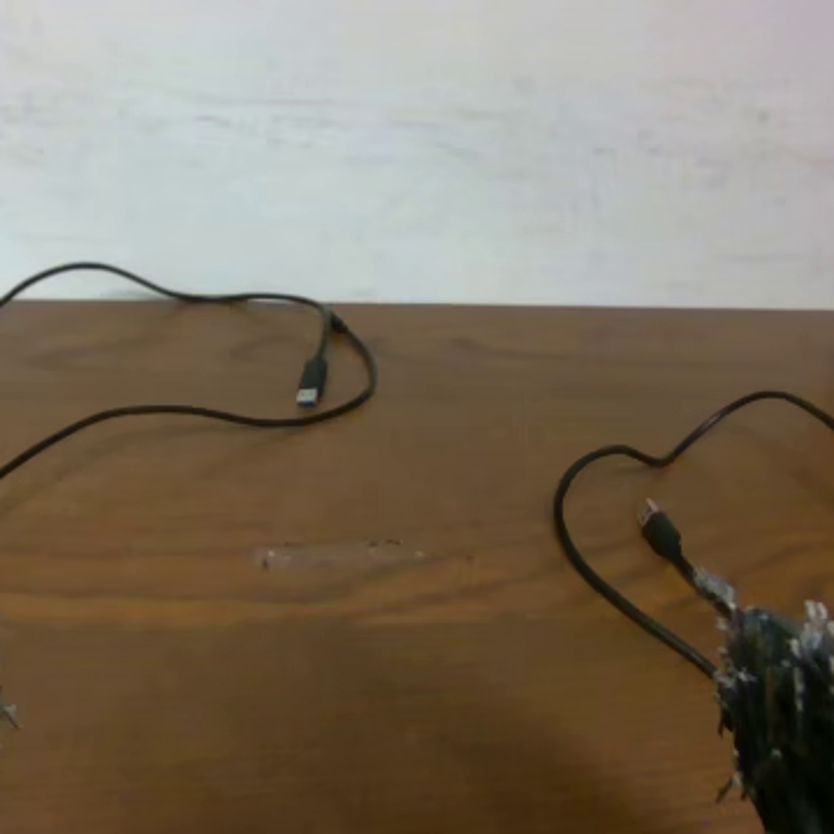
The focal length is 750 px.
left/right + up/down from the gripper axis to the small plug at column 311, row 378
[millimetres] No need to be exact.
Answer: Move the gripper 17 millimetres left and 114 millimetres down.
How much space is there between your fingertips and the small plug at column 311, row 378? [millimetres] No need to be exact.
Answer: I estimate 407 millimetres.
